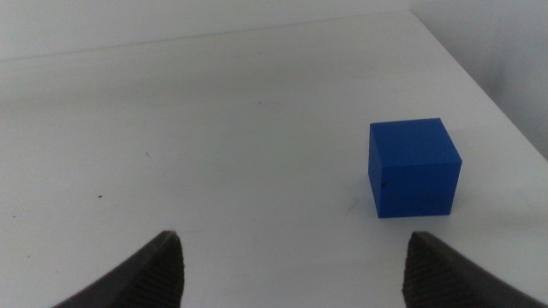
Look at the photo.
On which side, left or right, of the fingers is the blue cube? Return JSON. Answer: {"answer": "right"}
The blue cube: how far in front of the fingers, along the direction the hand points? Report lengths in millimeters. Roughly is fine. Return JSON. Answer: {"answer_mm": 136}
